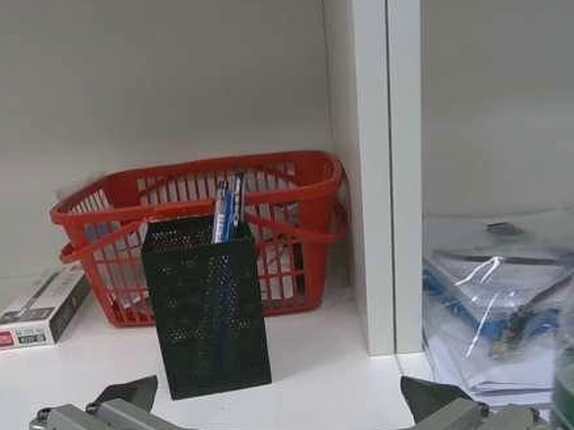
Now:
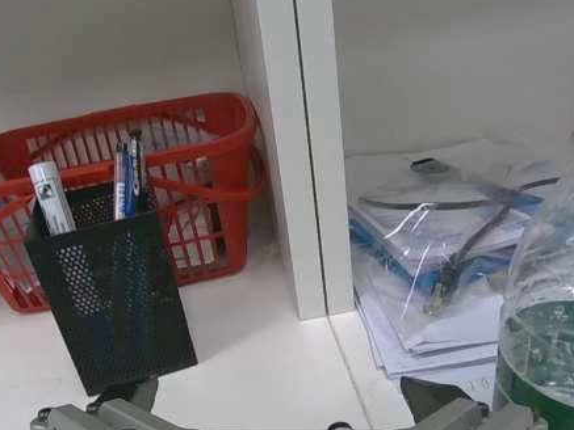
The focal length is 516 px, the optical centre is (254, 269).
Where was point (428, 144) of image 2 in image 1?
[505, 212]
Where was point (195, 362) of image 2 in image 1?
[269, 381]
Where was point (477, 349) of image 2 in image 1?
[540, 394]
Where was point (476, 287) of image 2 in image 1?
[542, 339]
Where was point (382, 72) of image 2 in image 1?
[463, 141]
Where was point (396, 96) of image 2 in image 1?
[475, 164]
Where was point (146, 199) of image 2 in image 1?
[242, 230]
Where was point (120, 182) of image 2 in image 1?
[220, 214]
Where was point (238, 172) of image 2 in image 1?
[323, 217]
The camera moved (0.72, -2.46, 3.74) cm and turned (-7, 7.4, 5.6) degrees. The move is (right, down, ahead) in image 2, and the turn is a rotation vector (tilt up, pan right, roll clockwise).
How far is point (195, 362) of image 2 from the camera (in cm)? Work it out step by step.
Match in image 1: (269, 381)
Lens distortion: small
Corrected for the turn = (269, 381) rotated by (7, -7.4, -5.6) degrees = (210, 318)
Shift in y = 318 − 362 = -44 px
Pixels from centre = 318 − 269 = 49 px
Depth = (focal length × move down − pixels from centre × move ahead) ÷ shift = (516 × (-2.46) − 49 × 3.74) ÷ (-44) = (-1269.36 − 183.26) ÷ (-44) = -1452.62 ÷ (-44) = 33.0 cm
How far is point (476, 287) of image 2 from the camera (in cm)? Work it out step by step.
Match in image 1: (542, 339)
Lens distortion: small
Corrected for the turn = (542, 339) rotated by (7, -7.4, -5.6) degrees = (461, 250)
Shift in y = 250 − 287 = -37 px
Pixels from centre = 250 − 269 = -19 px
Depth = (focal length × move down − pixels from centre × move ahead) ÷ shift = (516 × (-2.46) − (-19) × 3.74) ÷ (-37) = (-1269.36 − (-71.06)) ÷ (-37) = -1198.3 ÷ (-37) = 32.4 cm
